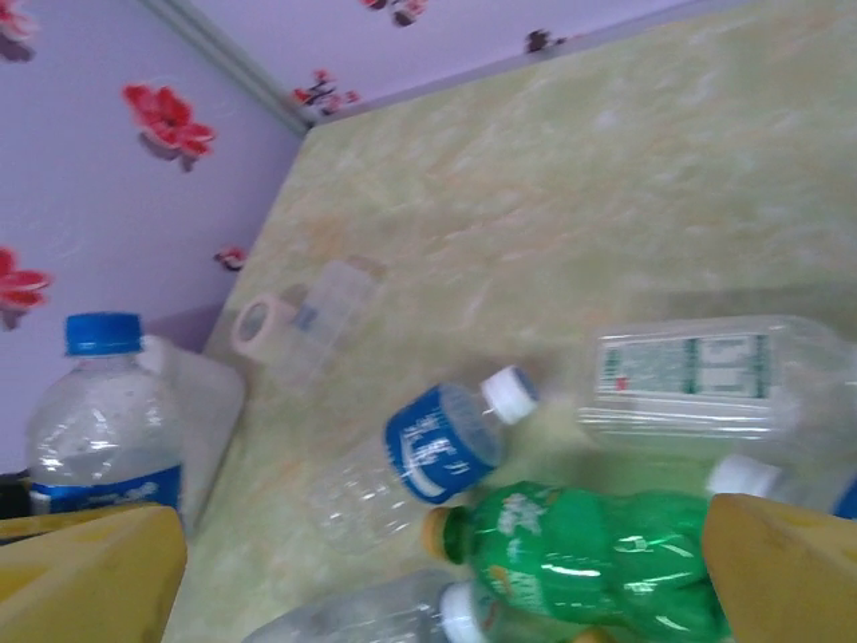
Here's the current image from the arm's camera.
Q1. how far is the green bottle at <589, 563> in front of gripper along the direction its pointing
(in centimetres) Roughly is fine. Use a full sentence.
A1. Counting only the direction the gripper points, the green bottle at <589, 563> is ahead of the jaw tips by 9 centimetres.

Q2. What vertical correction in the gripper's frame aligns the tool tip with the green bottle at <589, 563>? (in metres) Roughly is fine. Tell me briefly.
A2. Go 0.11 metres down.

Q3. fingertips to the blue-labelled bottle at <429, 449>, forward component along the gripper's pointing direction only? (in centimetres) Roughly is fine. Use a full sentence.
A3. The along-axis distance from the fingertips to the blue-labelled bottle at <429, 449> works out to 17 centimetres.

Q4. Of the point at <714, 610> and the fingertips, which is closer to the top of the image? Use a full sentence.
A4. The fingertips are nearer the top of the image than the point at <714, 610>.

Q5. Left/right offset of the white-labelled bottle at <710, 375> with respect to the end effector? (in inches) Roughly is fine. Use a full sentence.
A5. Laterally, the white-labelled bottle at <710, 375> lies away from the gripper tips by 5 inches to the right.

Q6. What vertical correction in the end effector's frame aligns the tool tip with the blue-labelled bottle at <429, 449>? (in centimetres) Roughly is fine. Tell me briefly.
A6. Shift 12 centimetres down.

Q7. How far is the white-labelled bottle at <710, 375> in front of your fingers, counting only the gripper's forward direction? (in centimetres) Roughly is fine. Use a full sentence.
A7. The white-labelled bottle at <710, 375> lies ahead of the gripper tips, along the gripper axis, by 12 centimetres.

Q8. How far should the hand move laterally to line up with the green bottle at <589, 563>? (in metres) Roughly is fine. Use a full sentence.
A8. The lateral shift required before the jaws line up with the green bottle at <589, 563> is 0.07 metres to the right.

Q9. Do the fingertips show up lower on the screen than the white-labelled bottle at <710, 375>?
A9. Yes.

